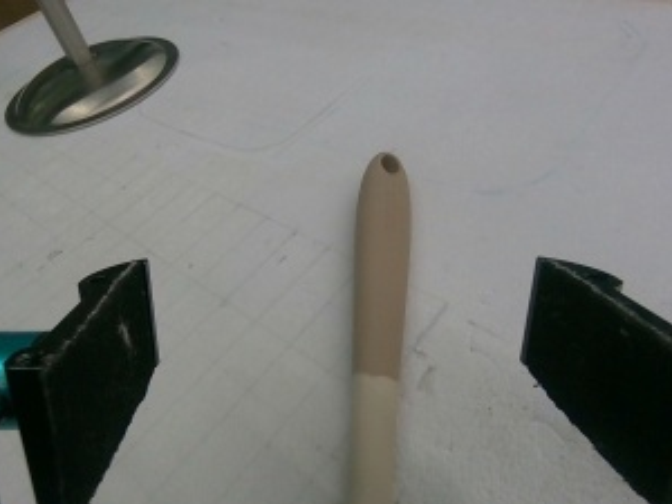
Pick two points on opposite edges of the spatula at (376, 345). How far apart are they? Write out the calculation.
Actual size ~ 1.7 cm
Edge pixels: (352, 344), (401, 346)
Size in pixels = sqrt((401 - 352)**2 + (346 - 344)**2) = 49 px
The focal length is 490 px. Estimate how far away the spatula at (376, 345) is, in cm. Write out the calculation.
Distance = focal length * actual size / size in pixels = 490 * 1.7 / 49 = 17.0 cm
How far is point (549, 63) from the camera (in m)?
0.273
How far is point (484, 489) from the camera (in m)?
0.140
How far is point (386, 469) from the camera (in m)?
0.148
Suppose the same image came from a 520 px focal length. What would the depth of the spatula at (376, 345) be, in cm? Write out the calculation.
Distance = focal length * actual size / size in pixels = 520 * 1.7 / 49 = 18.0 cm
